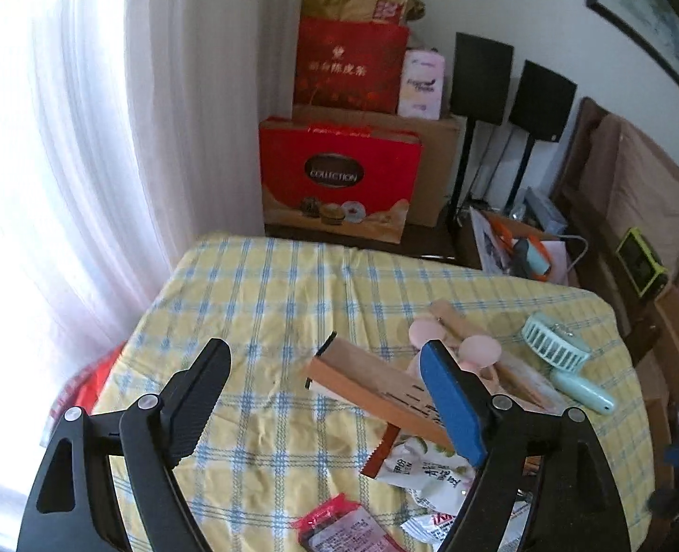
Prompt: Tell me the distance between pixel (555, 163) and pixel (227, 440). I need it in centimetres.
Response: 122.8cm.

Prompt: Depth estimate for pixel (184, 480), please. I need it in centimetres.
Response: 14.5cm.

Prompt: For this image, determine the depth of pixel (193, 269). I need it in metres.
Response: 0.300m.

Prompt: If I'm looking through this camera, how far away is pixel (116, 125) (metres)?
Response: 0.195m.

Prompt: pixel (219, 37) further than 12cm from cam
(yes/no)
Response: Yes.

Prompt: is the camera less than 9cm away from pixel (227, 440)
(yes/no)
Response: No.

